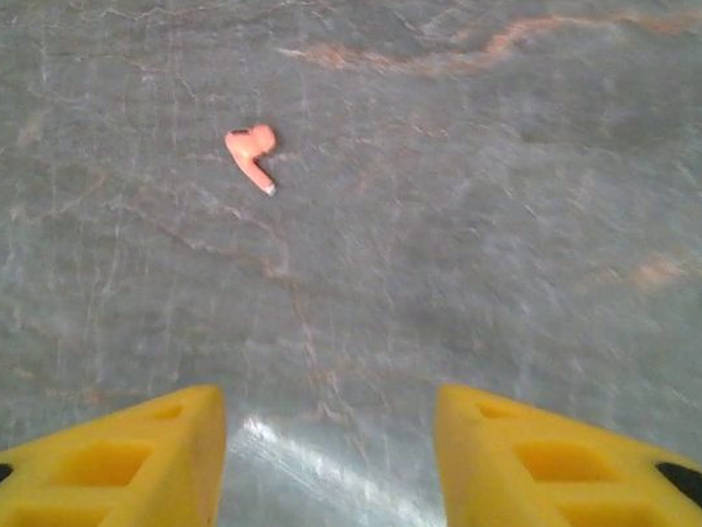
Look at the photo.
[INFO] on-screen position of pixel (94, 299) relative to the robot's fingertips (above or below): above
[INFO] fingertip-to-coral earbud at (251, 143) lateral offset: 4 cm left
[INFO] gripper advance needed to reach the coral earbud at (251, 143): 16 cm
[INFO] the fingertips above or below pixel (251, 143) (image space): below
